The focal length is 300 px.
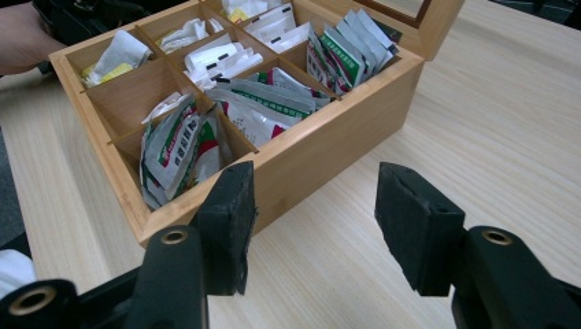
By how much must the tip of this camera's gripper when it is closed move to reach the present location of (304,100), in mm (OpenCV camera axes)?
(1, -49, 89)

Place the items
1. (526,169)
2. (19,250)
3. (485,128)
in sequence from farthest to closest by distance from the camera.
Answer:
(19,250), (485,128), (526,169)

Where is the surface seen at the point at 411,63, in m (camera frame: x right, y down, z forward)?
(0.092, -0.076, 0.223)

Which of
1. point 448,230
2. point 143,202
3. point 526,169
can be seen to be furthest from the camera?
point 526,169

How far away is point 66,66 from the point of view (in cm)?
25.3

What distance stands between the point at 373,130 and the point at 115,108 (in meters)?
0.22

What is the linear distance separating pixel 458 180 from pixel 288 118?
156 millimetres

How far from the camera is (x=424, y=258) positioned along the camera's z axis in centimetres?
7.4

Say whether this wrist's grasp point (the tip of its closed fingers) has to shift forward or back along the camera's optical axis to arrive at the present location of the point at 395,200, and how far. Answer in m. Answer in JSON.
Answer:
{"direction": "back", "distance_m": 0.025}

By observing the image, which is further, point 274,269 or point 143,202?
point 274,269

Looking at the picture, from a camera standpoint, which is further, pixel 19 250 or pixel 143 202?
pixel 19 250

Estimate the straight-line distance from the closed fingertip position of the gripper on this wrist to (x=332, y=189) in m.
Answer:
0.14

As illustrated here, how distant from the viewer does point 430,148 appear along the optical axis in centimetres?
26.7

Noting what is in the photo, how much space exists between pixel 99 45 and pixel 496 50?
430mm

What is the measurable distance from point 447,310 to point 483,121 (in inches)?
7.28

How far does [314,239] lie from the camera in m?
0.22

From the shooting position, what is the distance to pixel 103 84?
236 mm

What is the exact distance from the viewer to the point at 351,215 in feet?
0.76

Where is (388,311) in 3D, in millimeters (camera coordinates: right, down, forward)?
(63, 95, 191)

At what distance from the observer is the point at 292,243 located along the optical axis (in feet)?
0.73

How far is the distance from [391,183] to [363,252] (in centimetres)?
14.0

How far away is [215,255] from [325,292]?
0.486 ft

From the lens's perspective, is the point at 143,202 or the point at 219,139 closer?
the point at 143,202

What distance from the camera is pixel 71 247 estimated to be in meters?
0.23

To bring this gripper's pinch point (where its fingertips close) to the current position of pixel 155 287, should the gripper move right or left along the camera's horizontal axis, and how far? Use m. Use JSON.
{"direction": "left", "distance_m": 0.033}

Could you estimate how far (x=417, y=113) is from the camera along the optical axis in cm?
29.5

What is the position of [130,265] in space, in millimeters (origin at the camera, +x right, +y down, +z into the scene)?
(-119, 76, 221)
